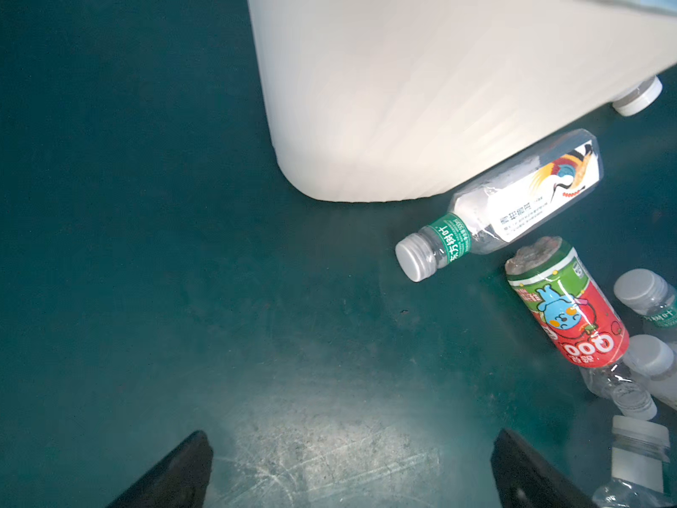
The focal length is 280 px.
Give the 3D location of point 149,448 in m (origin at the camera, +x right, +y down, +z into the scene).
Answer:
(-0.149, 0.144, 0.225)

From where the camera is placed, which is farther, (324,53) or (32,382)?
(32,382)

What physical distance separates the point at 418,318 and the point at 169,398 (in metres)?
0.226

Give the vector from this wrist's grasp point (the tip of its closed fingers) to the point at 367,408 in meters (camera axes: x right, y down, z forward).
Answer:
(0.023, 0.080, 0.166)

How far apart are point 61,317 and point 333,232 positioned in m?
0.221

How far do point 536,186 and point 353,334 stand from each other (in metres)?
0.202

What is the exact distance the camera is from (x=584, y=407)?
0.994 ft

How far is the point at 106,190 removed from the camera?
0.241 m

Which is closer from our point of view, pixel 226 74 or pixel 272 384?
pixel 272 384

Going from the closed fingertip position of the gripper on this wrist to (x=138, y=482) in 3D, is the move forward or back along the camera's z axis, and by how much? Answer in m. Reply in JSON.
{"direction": "back", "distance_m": 0.023}

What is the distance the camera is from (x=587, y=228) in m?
0.331

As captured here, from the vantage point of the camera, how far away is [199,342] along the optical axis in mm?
240

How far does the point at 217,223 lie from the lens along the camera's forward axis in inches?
9.98

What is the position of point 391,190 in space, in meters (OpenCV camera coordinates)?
(0.044, -0.048, 0.236)

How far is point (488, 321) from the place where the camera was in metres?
0.292

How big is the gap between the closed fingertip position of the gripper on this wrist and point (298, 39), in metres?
0.128

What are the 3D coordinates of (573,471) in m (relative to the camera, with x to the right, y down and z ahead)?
(0.263, 0.227, 0.292)

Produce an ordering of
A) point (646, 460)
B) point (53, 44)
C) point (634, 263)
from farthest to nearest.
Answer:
1. point (634, 263)
2. point (646, 460)
3. point (53, 44)

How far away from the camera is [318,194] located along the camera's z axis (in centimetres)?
24.7

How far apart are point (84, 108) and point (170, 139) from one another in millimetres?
65

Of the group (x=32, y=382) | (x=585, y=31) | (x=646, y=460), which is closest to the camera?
(x=585, y=31)

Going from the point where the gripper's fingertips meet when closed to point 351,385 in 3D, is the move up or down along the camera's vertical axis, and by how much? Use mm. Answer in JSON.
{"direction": "down", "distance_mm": 59}

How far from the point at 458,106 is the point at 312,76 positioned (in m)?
0.065

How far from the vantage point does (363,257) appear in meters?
0.274

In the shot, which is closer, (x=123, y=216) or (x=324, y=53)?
(x=324, y=53)

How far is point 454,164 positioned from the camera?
0.197 metres

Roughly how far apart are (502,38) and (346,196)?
15.7 centimetres
